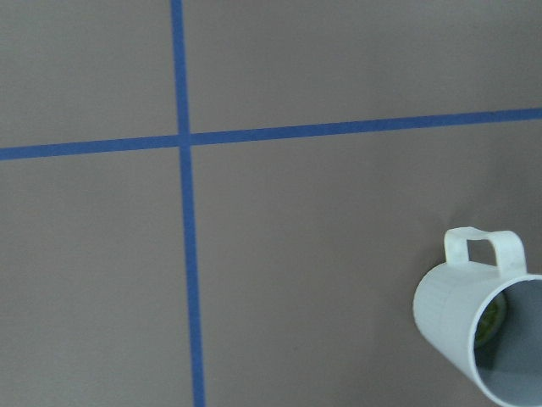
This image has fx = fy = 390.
the point at (456, 311) depth (from camera): 25.1 cm.
estimated depth of the point at (309, 30): 31.9 cm.
the point at (461, 16) z-depth: 32.7 cm.
